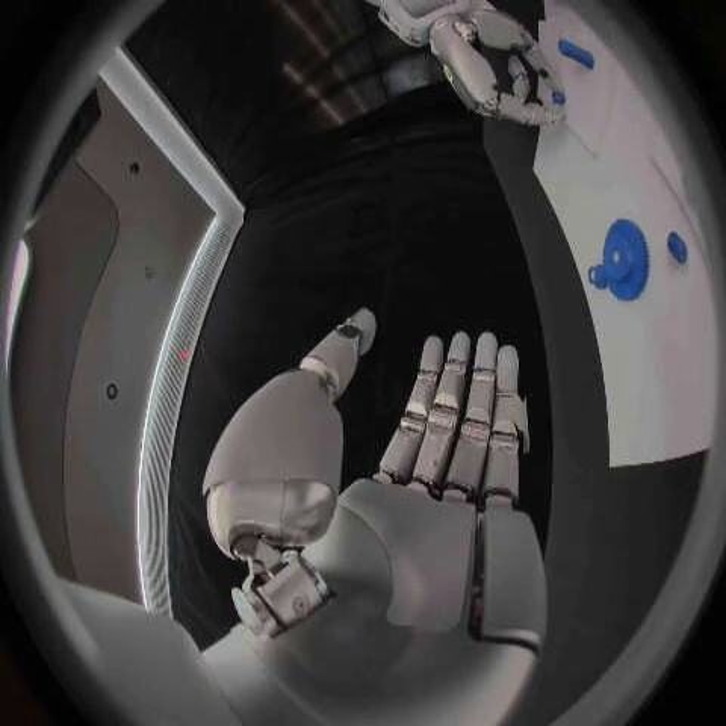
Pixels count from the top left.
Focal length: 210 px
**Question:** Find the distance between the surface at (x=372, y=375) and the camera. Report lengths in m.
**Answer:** ~0.675 m

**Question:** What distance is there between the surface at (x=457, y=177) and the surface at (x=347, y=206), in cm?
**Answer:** ~56.7 cm

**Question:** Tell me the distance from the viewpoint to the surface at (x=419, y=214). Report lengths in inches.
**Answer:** ~31.0 in

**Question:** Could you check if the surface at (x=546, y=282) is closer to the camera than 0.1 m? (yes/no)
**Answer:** no

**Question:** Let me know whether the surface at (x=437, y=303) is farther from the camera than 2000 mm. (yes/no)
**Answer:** no

